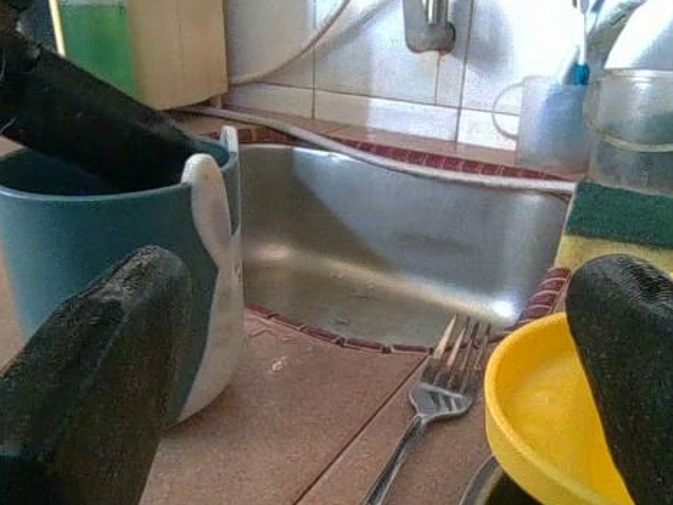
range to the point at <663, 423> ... 2.9 inches
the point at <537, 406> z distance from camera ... 5.5 inches
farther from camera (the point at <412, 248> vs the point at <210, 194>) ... The point at <412, 248>
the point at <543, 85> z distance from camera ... 20.4 inches
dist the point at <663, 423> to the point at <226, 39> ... 30.4 inches
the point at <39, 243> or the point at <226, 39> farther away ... The point at <226, 39>
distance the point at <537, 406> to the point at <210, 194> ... 4.3 inches
